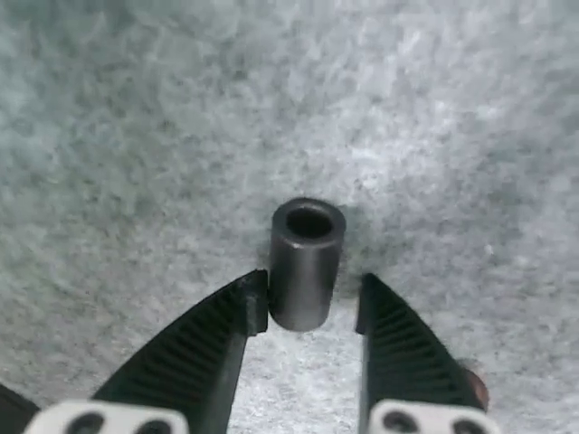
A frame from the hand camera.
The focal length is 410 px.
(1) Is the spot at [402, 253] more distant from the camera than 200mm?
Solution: no
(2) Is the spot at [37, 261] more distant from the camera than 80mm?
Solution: yes
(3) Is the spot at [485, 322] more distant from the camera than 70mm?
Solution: yes
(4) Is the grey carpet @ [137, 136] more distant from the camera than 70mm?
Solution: yes
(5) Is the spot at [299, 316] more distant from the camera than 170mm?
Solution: no
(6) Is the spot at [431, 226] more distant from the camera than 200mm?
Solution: no
